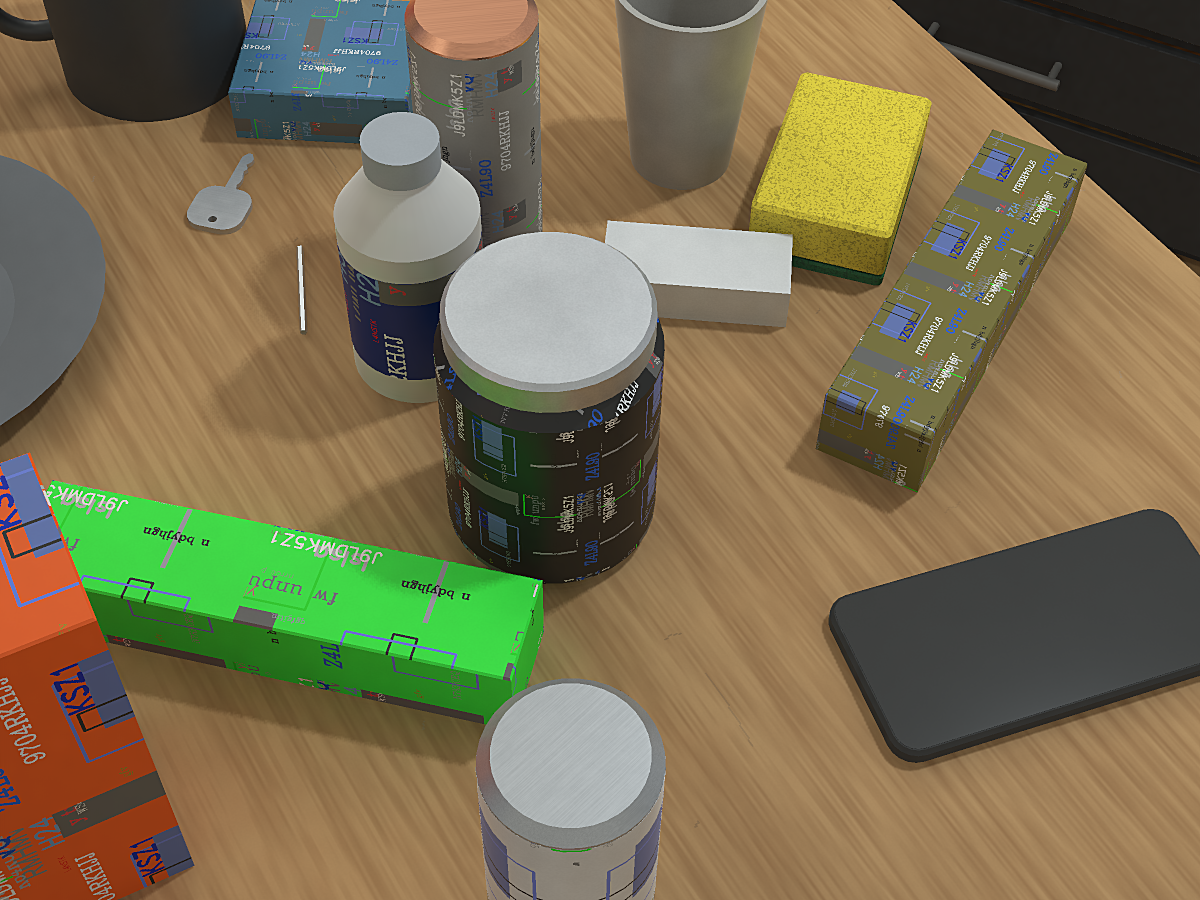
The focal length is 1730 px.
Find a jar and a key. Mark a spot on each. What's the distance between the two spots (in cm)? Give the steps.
Jar: pixel (550, 405), depth ≈ 59.0 cm
Key: pixel (223, 204), depth ≈ 80.0 cm
Offset across the image ≈ 18.5 cm
Depth offset = 80.0 − 59.0 = 21.0 cm
Straight-line distance = √(offset across the image² + depth offset²) = √(18.5² + 21.0²) = 28.0 cm
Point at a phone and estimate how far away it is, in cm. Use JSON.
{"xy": [1024, 634], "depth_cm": 65.5}
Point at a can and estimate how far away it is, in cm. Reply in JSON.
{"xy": [483, 101], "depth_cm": 68.8}
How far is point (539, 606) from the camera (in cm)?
63.9
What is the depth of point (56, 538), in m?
0.494
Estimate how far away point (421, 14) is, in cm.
68.1
